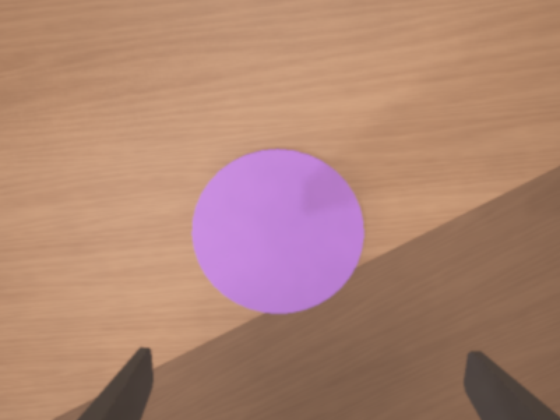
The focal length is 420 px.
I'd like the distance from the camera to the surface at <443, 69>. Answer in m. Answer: The surface at <443, 69> sits 0.226 m from the camera.
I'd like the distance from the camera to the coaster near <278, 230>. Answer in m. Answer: The coaster near <278, 230> sits 0.245 m from the camera.
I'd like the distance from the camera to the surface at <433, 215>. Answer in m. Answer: The surface at <433, 215> sits 0.246 m from the camera.
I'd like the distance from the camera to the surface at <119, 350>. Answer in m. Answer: The surface at <119, 350> sits 0.271 m from the camera.
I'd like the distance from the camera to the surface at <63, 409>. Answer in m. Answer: The surface at <63, 409> sits 0.282 m from the camera.
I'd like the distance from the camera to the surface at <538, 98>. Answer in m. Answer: The surface at <538, 98> sits 0.230 m from the camera.
